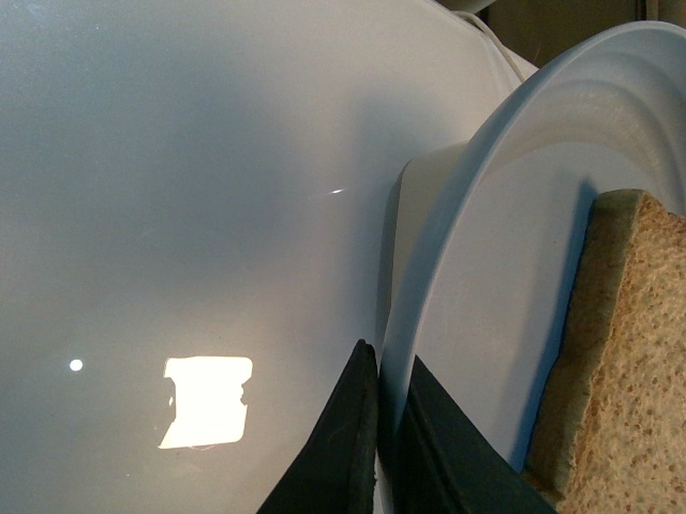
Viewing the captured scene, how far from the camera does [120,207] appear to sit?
0.318 meters

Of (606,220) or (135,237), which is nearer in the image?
(606,220)

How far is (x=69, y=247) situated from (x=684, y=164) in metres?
0.352

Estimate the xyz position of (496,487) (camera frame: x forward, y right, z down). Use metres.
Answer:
(0.062, 0.023, 0.033)

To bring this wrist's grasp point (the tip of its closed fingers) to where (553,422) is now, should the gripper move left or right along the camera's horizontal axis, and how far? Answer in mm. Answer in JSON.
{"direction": "right", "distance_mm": 58}

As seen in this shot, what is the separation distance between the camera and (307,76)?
0.412m

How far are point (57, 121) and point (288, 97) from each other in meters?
0.190

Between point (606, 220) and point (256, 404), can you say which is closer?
point (606, 220)

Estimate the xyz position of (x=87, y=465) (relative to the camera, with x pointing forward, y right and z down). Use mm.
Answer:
(300, -181, 143)

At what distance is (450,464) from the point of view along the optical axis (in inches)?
2.57

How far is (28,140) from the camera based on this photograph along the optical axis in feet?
0.940

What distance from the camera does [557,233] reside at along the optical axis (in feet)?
0.467

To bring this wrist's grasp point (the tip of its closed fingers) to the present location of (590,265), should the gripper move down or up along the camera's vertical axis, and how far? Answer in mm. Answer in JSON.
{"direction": "up", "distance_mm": 21}

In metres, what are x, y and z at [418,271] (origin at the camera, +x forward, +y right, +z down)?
(0.084, 0.015, 0.002)

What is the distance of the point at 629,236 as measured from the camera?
14.6 centimetres

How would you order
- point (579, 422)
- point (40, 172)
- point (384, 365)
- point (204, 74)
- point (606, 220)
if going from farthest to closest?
1. point (204, 74)
2. point (40, 172)
3. point (606, 220)
4. point (579, 422)
5. point (384, 365)

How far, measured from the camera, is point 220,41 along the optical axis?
14.40 inches

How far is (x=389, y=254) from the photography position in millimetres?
460

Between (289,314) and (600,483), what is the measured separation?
293 mm

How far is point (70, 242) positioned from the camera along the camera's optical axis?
29.8 centimetres

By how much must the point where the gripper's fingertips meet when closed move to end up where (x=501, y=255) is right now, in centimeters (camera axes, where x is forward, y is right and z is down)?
(2.4, 3.8, -2.4)

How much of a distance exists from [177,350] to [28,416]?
0.101 metres

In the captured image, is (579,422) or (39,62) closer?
(579,422)

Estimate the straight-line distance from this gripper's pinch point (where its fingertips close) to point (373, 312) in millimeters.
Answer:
346

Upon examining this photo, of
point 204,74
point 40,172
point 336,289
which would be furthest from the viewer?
point 336,289

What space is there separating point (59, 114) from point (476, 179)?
322mm

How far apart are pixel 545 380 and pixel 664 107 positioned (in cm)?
10.6
